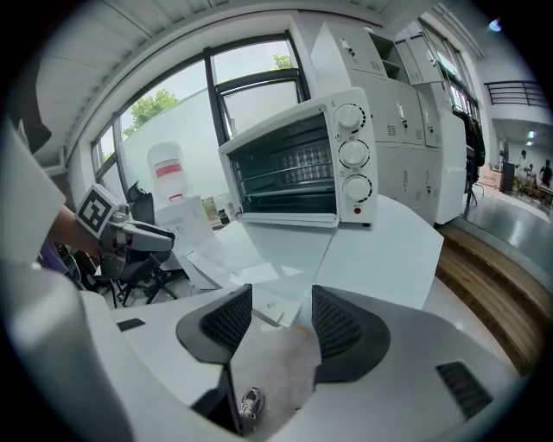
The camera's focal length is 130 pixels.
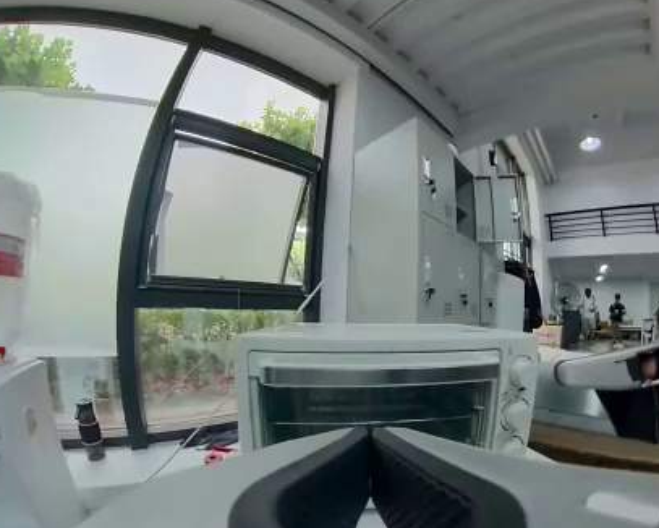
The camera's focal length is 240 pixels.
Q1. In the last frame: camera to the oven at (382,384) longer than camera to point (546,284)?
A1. No.

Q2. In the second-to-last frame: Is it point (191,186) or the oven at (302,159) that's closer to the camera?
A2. The oven at (302,159), I think.

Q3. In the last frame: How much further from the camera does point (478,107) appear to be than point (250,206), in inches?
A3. The gap is 25.3 inches.

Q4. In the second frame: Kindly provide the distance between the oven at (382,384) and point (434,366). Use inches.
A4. The distance is about 2.4 inches.

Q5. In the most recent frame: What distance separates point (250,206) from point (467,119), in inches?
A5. Approximately 90.7 inches.

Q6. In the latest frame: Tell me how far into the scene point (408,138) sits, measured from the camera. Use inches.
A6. It's about 39.7 inches away.

